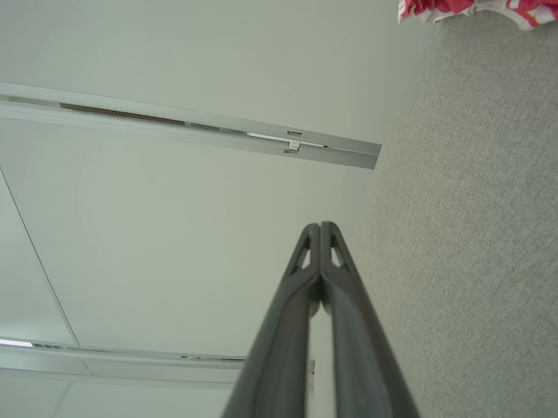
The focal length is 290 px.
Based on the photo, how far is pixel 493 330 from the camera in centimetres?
16.3

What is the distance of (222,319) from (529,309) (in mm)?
1141

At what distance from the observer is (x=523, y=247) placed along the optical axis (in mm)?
149

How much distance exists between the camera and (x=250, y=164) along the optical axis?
78.6cm

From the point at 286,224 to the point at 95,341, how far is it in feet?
3.371

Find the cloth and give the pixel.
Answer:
[492,7]

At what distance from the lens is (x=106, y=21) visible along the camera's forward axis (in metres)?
0.620

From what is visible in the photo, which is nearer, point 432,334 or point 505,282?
point 505,282

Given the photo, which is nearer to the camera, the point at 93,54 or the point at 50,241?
the point at 93,54

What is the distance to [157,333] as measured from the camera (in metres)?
1.229

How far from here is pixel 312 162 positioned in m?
0.772

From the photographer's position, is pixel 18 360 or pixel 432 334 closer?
pixel 432 334

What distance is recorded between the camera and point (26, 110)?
0.739 metres

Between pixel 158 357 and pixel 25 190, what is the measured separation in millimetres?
862

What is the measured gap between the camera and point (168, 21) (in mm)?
610

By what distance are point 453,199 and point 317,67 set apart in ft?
1.714

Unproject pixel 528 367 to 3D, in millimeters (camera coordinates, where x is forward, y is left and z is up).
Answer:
(138, -135, -87)

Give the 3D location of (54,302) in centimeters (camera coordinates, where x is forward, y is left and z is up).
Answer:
(116.5, 85.3, -35.9)
